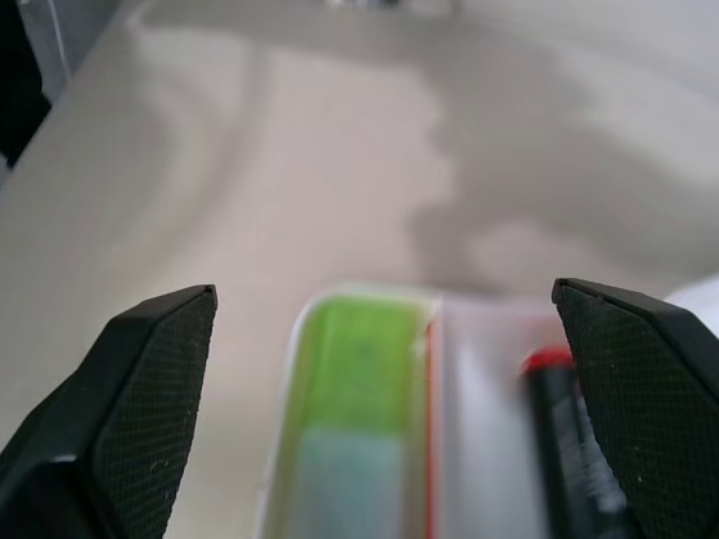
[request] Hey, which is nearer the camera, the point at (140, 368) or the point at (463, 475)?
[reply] the point at (140, 368)
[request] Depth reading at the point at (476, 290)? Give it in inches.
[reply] 6.4 inches
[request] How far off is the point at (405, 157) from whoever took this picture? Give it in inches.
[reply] 8.0 inches
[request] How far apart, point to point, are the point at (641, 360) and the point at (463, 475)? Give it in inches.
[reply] 2.6 inches
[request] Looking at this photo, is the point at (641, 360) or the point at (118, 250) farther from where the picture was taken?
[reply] the point at (118, 250)
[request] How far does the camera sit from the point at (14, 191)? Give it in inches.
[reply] 7.1 inches
